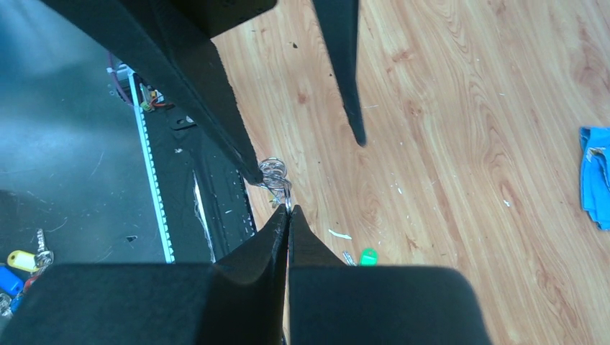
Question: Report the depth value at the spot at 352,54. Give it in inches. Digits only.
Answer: 4.3

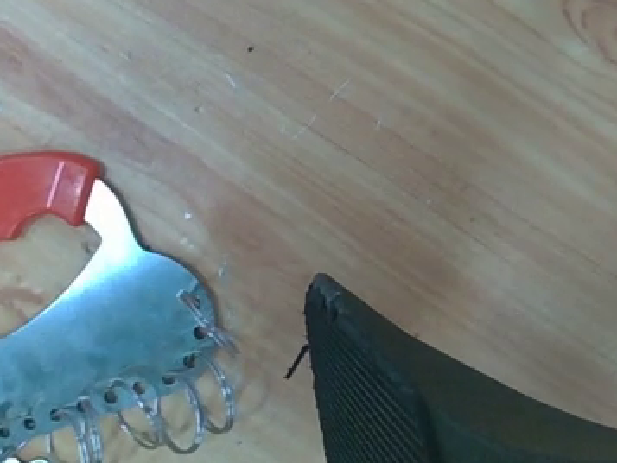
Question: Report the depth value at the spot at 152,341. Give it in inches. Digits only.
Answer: 8.6

